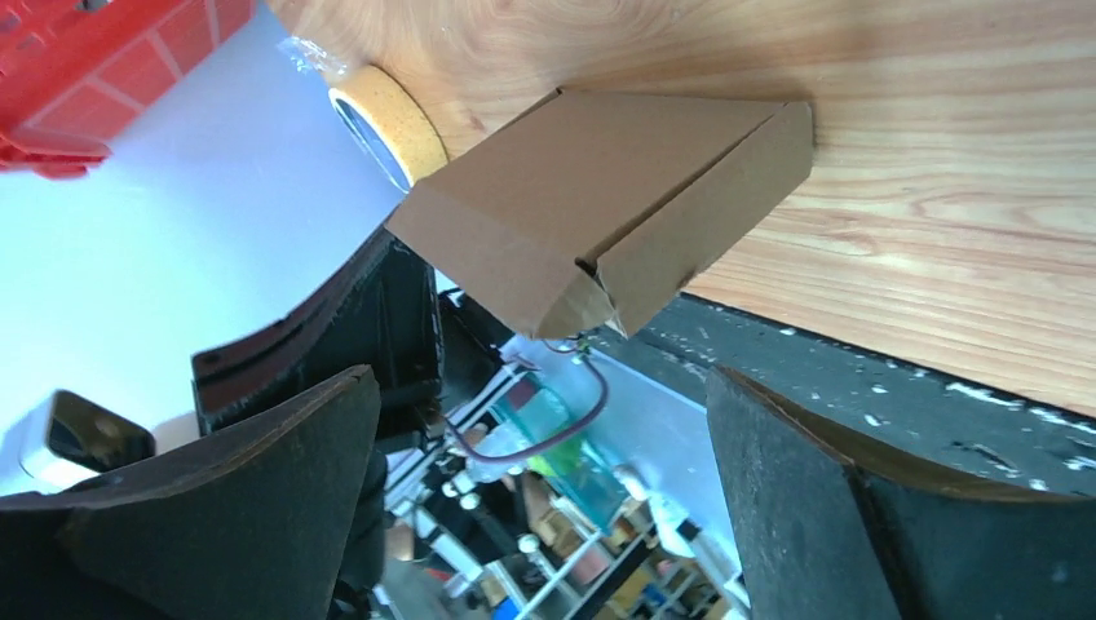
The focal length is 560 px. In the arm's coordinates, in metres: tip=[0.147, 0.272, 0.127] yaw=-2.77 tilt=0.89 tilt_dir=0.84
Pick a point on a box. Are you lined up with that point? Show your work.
Box: pixel (573, 220)
Spot straight below the gripper: (795, 130)
Offset right in the picture ≈ -0.022 m
Offset up in the picture ≈ 0.005 m, ignoring height (the point only appears below the landing spot because of the viewpoint)
Picture right, in the arm's axes = (cos(yaw), sin(yaw)) = (cos(-2.77), sin(-2.77)) = (-0.932, -0.363)
Picture up, in the arm's axes = (-sin(yaw), cos(yaw)) = (0.363, -0.932)
Move = offset right × picture right + offset up × picture up = -0.022 × (-0.932, -0.363) + 0.005 × (0.363, -0.932) = (0.022, 0.003) m
Goal = tip + move = (0.147, 0.272) + (0.022, 0.003) = (0.169, 0.275) m
Length of the move = √(0.022² + 0.003²) = 0.022 m
Lined up (within 0.02 m)? 0.022 ≥ 0.02, so no
